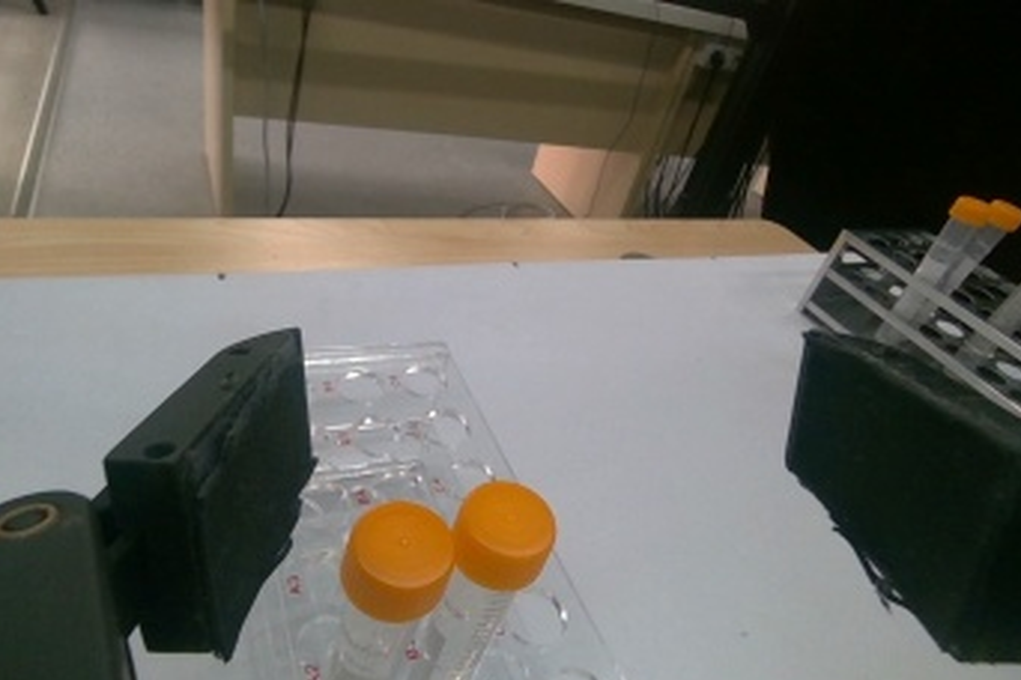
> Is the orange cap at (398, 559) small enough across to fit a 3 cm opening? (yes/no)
Yes
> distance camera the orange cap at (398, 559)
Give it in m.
0.120 m
